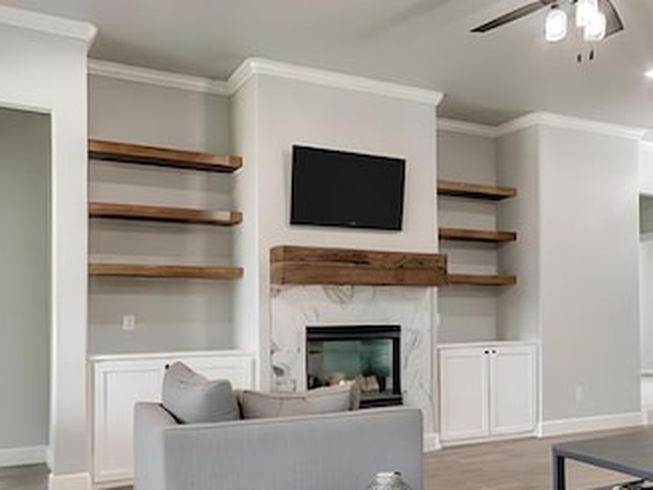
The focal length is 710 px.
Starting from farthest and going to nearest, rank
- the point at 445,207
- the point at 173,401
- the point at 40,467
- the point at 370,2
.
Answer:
1. the point at 445,207
2. the point at 40,467
3. the point at 370,2
4. the point at 173,401

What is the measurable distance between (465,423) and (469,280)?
128 cm

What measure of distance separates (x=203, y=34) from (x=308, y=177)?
1240mm

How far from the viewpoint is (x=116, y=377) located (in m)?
4.76

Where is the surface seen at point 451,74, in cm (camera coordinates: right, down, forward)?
(99, -132, 559)

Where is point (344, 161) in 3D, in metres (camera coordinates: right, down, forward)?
(0.15, -0.64, 5.55)

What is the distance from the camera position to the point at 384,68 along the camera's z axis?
5469 millimetres

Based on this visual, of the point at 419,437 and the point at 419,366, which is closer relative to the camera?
the point at 419,437

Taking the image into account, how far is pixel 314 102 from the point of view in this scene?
5.59m

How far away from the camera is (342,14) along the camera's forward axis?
14.8 feet

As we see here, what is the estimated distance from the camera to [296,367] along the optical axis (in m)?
5.29

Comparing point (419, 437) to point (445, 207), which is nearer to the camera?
point (419, 437)

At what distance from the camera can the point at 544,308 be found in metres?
6.44

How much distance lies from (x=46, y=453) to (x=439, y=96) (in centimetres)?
428

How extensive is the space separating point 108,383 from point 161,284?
3.36 ft

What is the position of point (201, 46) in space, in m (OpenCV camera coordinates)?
(-0.85, -1.36, 5.09)

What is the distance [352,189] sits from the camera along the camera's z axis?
18.3 ft

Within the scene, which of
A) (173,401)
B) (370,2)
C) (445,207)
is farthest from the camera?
(445,207)

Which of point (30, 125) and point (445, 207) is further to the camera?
point (445, 207)

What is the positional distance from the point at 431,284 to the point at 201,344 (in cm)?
190

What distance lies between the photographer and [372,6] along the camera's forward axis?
4.38 metres

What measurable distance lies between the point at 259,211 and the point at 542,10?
2356 millimetres

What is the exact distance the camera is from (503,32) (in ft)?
15.5
